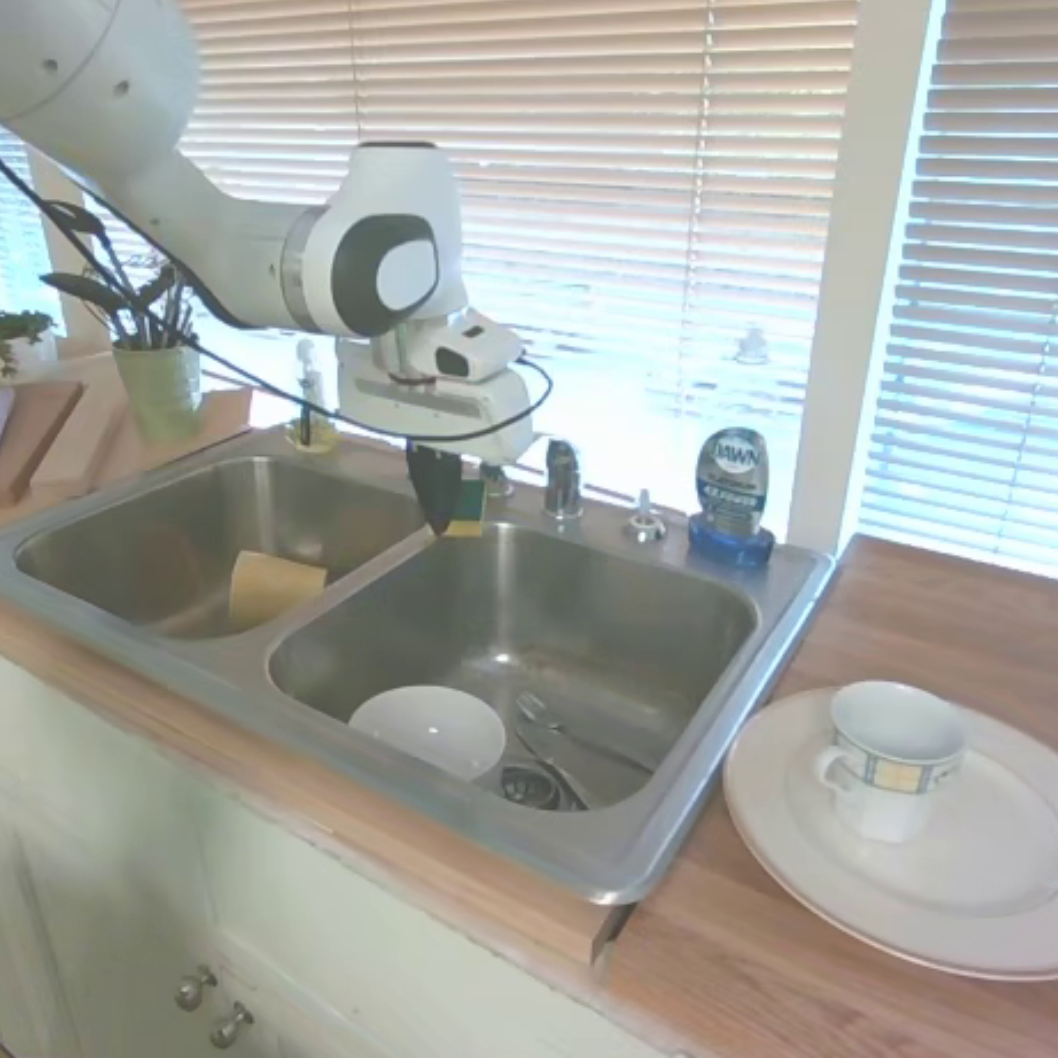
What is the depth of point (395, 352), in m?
0.74
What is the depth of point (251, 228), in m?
0.66
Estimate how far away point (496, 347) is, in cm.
72.4
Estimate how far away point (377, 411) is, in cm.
82.3
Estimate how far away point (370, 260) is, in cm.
61.9
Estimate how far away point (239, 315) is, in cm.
69.2
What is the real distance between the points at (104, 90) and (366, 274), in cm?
22.0
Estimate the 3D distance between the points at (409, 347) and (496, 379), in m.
0.07
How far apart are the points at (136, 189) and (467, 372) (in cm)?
27.1
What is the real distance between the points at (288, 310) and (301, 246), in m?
0.05
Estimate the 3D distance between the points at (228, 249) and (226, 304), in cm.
4.3
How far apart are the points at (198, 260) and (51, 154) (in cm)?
18.8
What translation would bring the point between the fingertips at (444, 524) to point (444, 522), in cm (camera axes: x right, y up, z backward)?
0.0, 0.3, 1.9
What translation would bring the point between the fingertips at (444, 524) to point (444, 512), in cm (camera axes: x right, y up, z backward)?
0.0, 1.1, 2.5
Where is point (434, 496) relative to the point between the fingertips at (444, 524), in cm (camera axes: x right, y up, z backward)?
-0.8, 2.6, 2.7
